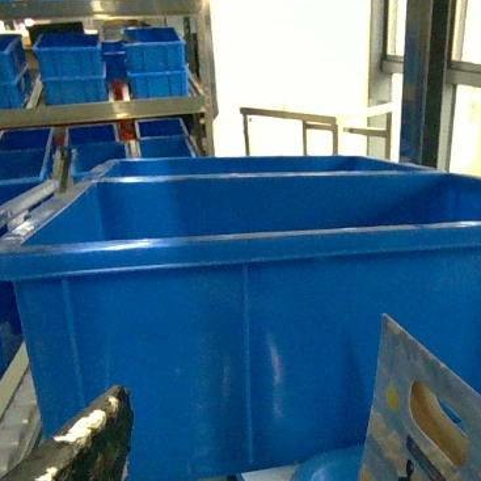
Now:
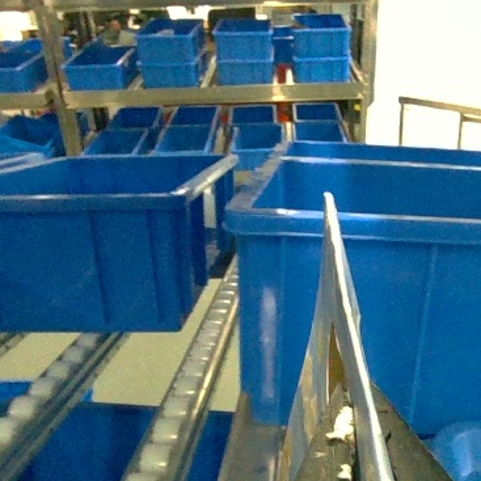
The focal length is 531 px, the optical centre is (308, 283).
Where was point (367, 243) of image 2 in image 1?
[172, 271]
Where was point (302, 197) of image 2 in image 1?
[125, 221]
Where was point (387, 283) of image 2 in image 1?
[199, 314]
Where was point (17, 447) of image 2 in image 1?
out of view
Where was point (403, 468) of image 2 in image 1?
on the gripper
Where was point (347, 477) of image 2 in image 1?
on the gripper
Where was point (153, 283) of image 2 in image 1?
out of view
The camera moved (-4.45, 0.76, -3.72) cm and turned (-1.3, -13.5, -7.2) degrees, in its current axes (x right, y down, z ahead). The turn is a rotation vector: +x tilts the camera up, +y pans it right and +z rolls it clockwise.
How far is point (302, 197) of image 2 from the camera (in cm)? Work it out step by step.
Match in image 1: (125, 221)
Lens distortion: small
Without the rotation = (125, 221) rotated by (1.3, 13.5, 7.2) degrees = (265, 198)
Disparity in x = 265 - 302 = -37 px
Pixels from centre = 265 - 308 = -43 px
Depth = (focal length · move right - pixels from centre · move ahead) / disparity = (531 · (-4.45) - (-43) · (-3.72)) / (-37) = (-2362.95 - 159.96) / (-37) = -2522.91 / (-37) = 68.2 cm
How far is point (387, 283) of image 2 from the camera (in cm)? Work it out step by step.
Match in image 1: (199, 314)
Lens distortion: small
Without the rotation = (199, 314) rotated by (1.3, 13.5, 7.2) degrees = (323, 296)
Disparity in x = 323 - 387 = -64 px
Pixels from centre = 323 - 308 = 15 px
Depth = (focal length · move right - pixels from centre · move ahead) / disparity = (531 · (-4.45) - 15 · (-3.72)) / (-64) = (-2362.95 - (-55.8)) / (-64) = -2307.15 / (-64) = 36.0 cm
